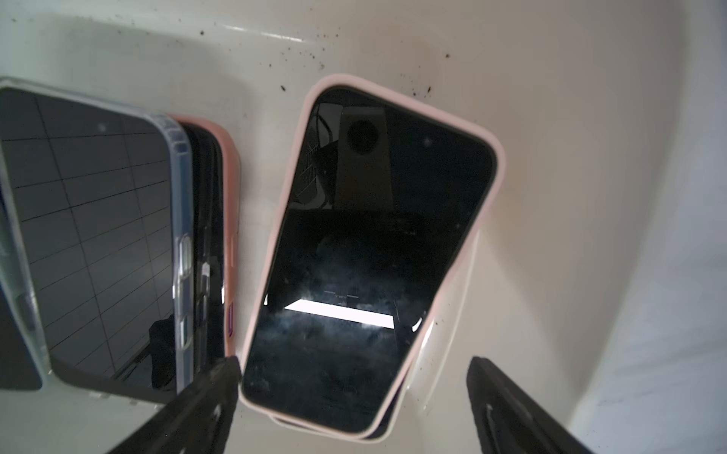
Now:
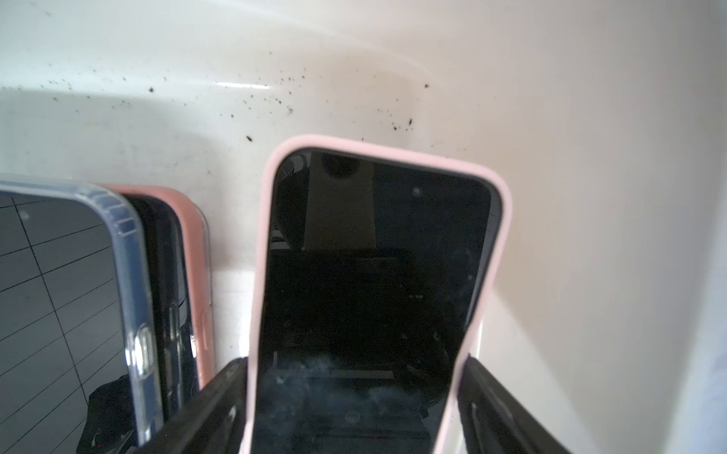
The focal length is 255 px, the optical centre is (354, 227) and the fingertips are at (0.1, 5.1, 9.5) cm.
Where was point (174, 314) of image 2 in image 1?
[209, 234]
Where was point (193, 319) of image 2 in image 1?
[225, 239]
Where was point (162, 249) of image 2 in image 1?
[204, 176]
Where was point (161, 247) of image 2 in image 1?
[203, 174]
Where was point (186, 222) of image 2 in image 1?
[227, 153]
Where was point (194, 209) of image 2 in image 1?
[232, 144]
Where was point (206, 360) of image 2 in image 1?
[231, 276]
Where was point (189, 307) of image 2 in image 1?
[222, 228]
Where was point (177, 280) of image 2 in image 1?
[215, 203]
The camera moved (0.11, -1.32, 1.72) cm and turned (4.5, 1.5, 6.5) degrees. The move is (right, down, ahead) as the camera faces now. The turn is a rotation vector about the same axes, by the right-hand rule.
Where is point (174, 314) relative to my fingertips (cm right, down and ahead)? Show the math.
Same point in image 1: (209, 234)
Lens distortion: small, but non-square pixels can throw off triangulation
Estimated depth ≈ 10.2 cm
Right of the camera ≈ -7.2 cm
Down from the camera ≈ 3.3 cm
Offset = (right, down, depth) − fingertips = (-7.2, 3.3, 10.2) − (0.1, 5.1, 9.5) = (-7.3, -1.8, 0.7) cm
Between the fingers? no
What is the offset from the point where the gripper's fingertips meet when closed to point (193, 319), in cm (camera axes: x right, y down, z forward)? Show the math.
Same point in image 1: (225, 239)
Lens distortion: small, but non-square pixels can throw off triangulation
Estimated depth ≈ 10.5 cm
Right of the camera ≈ -6.6 cm
Down from the camera ≈ 3.6 cm
Offset = (right, down, depth) − fingertips = (-6.6, 3.6, 10.5) − (0.1, 5.1, 9.5) = (-6.7, -1.5, 1.0) cm
Between the fingers? no
